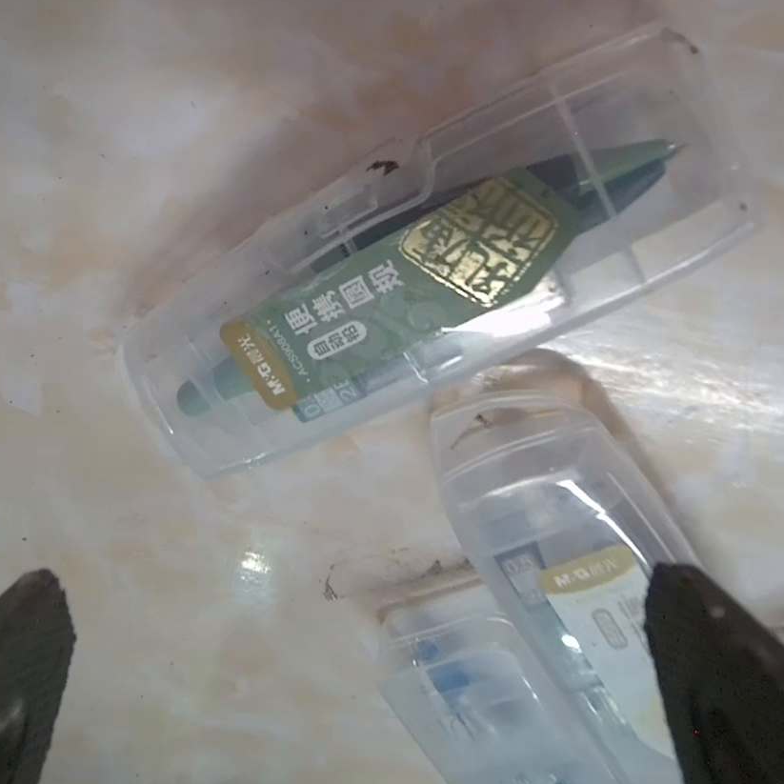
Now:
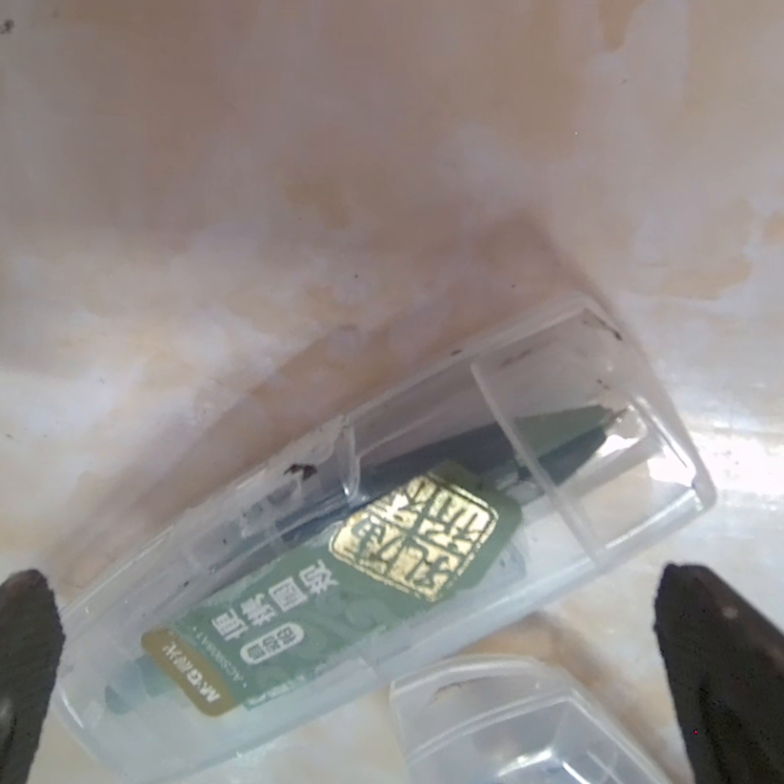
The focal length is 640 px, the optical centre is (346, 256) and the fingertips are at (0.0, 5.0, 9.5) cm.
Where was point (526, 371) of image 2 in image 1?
[601, 98]
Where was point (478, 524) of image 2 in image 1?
[539, 231]
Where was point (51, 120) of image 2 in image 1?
out of view
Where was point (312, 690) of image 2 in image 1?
[368, 391]
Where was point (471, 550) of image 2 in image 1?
[529, 257]
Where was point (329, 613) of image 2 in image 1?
[391, 313]
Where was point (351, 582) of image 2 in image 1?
[416, 283]
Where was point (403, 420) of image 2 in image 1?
[480, 130]
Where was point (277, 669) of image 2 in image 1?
[339, 366]
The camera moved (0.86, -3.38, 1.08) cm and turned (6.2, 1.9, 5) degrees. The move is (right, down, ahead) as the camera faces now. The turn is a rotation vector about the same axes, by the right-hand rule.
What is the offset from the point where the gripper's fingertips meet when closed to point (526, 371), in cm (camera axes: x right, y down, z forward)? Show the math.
Match in image 1: (601, 98)
Lens distortion: small, but non-square pixels can throw off triangulation
Depth by eye ≈ 10.9 cm
Right of the camera ≈ 3.1 cm
Down from the camera ≈ 1.8 cm
Offset = (right, down, depth) - fingertips = (3.1, 1.8, 10.9) - (0.0, 5.0, 9.5) = (3.1, -3.2, 1.4) cm
Would closing now pinch that exact spot? no
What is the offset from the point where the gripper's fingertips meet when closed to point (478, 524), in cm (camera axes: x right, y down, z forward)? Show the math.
Match in image 1: (539, 231)
Lens distortion: small
Corrected for the turn = (539, 231) rotated by (-6.2, -1.9, -5) degrees = (516, 284)
Disparity in y = 284 - 524 = -240 px
Pixels from centre = 284 - 256 = 28 px
Depth = (focal length * move down - pixels from centre * move ahead) / disparity = (640 * (-3.38) - 28 * 1.08) / (-240) = (-2163.2 - 30.24) / (-240) = -2193.44 / (-240) = 9.1 cm
Right of the camera ≈ 1.9 cm
Down from the camera ≈ 3.6 cm
Offset = (right, down, depth) - fingertips = (1.9, 3.6, 9.1) - (0.0, 5.0, 9.5) = (1.9, -1.4, -0.4) cm
Would closing now pinch that exact spot? maybe
